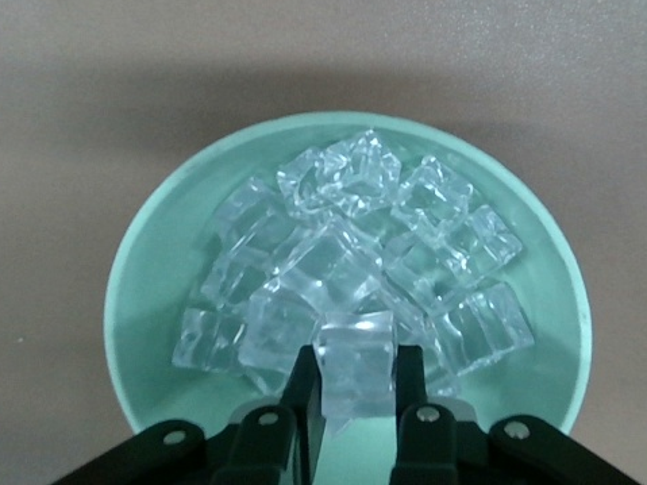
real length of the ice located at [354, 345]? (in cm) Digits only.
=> 2.8
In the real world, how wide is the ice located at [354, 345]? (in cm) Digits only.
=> 2.0
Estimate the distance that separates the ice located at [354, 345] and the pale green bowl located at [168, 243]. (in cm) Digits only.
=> 6.2
